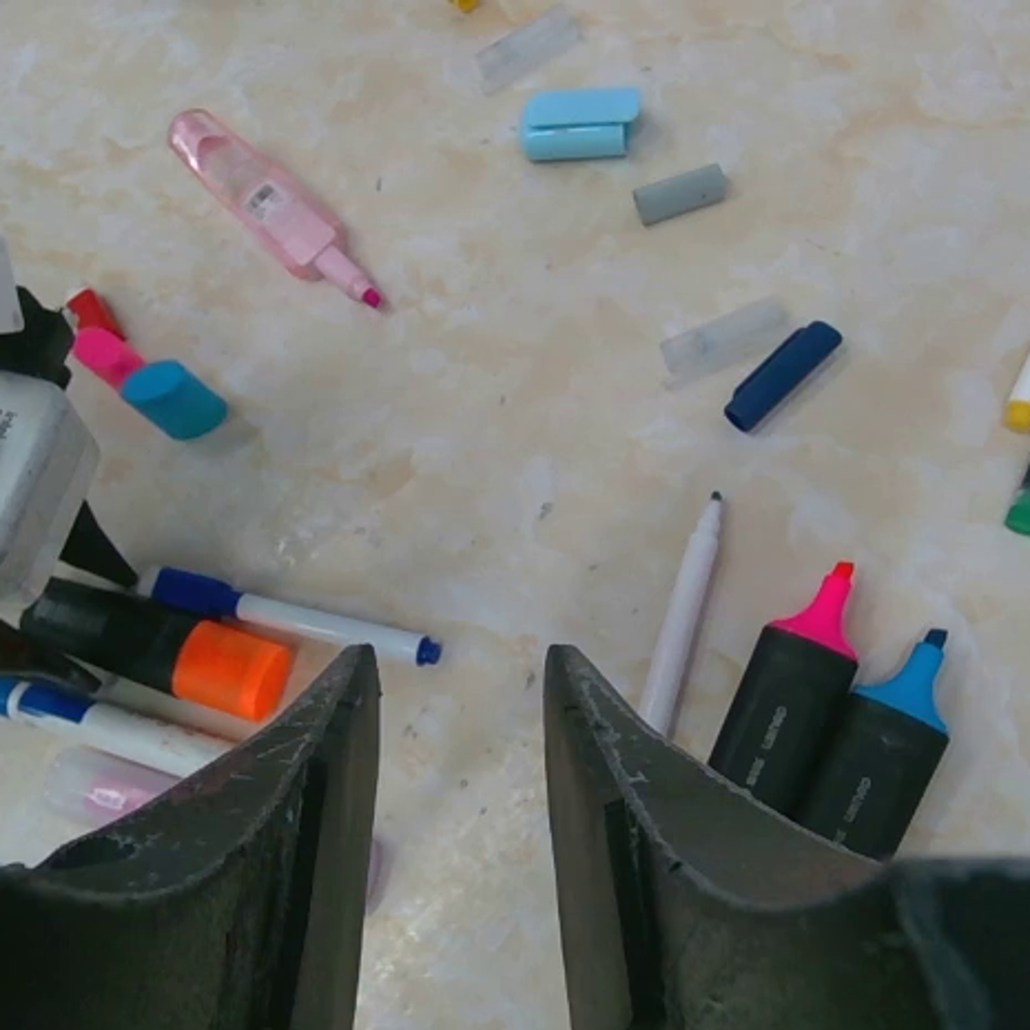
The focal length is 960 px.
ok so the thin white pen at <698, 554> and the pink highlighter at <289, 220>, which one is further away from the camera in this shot the pink highlighter
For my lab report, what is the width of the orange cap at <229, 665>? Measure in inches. 1.4 in
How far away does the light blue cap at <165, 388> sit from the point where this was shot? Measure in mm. 335 mm
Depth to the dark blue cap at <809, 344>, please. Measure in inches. 11.8 in
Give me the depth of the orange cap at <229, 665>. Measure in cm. 30.8 cm
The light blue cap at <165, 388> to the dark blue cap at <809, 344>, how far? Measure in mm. 217 mm
